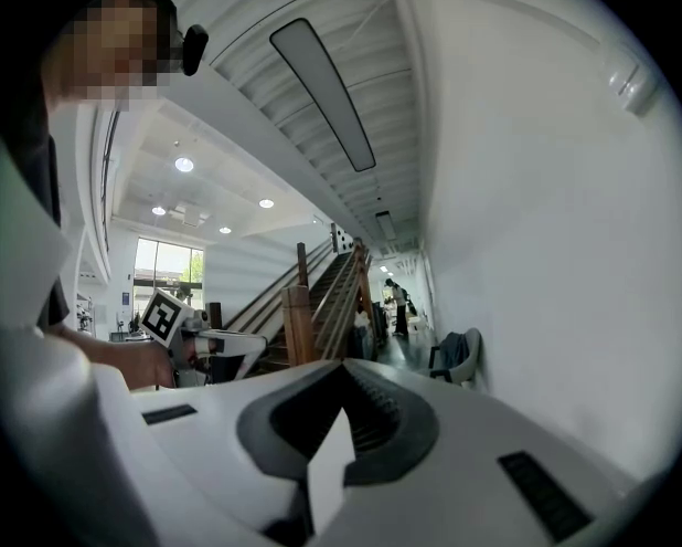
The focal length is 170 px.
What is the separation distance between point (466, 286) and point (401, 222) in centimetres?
262.2

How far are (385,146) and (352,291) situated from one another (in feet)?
6.600

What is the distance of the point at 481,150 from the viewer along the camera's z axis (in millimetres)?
470

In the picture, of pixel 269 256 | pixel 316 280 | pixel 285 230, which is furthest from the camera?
pixel 316 280

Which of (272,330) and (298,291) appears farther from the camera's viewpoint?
(272,330)

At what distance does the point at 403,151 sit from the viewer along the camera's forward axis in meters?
1.556

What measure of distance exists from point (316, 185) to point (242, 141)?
2.966 feet

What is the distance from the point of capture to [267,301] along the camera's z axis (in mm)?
2745

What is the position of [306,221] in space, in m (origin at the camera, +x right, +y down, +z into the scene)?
(-1.440, -2.144, 6.665)

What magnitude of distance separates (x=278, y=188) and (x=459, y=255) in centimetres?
587.6

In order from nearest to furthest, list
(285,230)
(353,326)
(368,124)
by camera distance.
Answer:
(368,124) < (353,326) < (285,230)

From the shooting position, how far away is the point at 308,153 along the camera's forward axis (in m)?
1.495

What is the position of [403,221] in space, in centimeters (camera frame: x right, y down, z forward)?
(133.4, -112.2, 336.1)

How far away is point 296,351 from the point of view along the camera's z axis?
3.764 feet

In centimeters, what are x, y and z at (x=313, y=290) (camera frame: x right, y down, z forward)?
(-63.8, 39.0, 388.1)

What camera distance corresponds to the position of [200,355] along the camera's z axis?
0.192 meters

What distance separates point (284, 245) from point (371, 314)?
7.692 feet

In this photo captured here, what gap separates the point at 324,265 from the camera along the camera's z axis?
5199 millimetres

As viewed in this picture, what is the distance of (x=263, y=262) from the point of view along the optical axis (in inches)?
114.40

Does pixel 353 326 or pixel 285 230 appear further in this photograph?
pixel 285 230

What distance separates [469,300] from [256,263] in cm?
301.2

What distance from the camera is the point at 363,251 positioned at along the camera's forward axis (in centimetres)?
334.0

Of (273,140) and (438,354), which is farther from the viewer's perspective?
(438,354)
